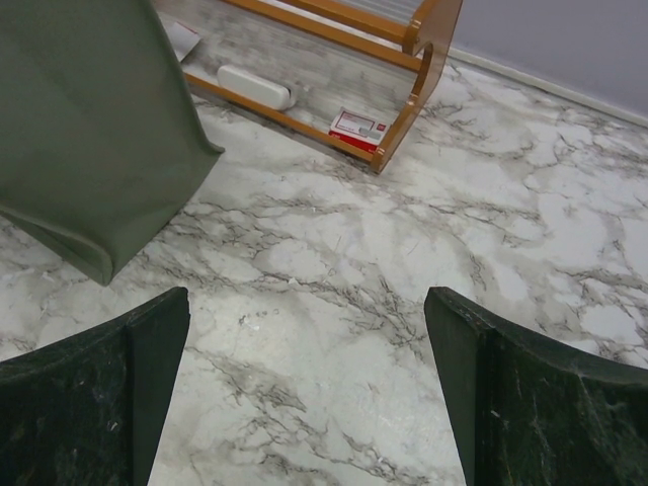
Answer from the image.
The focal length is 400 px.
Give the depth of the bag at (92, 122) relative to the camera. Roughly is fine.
Approximately 13 inches
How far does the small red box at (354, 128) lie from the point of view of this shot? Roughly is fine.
Approximately 19 inches
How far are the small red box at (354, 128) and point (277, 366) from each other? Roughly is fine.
Approximately 12 inches
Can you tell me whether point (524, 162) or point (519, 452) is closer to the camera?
Point (519, 452)
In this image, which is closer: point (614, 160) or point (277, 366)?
Point (277, 366)
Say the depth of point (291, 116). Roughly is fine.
Approximately 21 inches
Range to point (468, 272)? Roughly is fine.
Approximately 17 inches
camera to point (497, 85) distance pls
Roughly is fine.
Approximately 22 inches
